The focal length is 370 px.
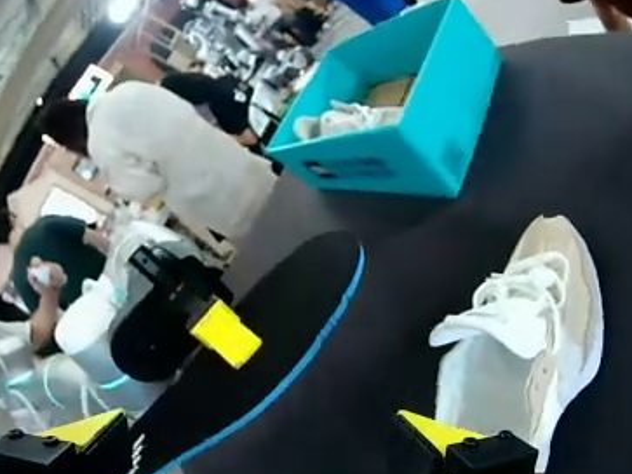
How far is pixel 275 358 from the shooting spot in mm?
179

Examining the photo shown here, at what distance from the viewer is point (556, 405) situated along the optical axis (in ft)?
0.66

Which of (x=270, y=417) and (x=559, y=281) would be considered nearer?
(x=559, y=281)

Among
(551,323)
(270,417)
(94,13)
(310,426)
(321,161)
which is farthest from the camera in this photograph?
(94,13)

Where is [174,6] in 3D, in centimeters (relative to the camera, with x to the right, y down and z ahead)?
(-207.4, -384.6, 479.1)

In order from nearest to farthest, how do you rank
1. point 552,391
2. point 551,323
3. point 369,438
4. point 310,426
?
point 552,391
point 551,323
point 369,438
point 310,426

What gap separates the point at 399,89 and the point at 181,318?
2.104ft

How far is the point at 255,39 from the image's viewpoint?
4094 millimetres

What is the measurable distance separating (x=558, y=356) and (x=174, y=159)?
1198mm

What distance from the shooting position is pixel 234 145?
4.376 ft

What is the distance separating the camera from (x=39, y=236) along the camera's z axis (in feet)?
4.80

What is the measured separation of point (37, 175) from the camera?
204.98 inches

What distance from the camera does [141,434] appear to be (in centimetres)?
20.1

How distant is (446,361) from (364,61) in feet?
2.24

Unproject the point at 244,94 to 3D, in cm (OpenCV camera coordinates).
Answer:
(-34.2, -73.7, 176.3)

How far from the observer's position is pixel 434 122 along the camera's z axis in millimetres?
433

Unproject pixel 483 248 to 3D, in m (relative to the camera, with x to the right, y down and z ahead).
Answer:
(0.199, 0.008, 0.405)

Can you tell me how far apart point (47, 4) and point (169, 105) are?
228.30 inches

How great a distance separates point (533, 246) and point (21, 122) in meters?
7.19

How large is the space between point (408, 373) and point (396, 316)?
0.271ft

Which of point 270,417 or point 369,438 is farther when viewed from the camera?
point 270,417

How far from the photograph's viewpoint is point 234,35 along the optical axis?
4.08 meters

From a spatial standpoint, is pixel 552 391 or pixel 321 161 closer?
pixel 552 391
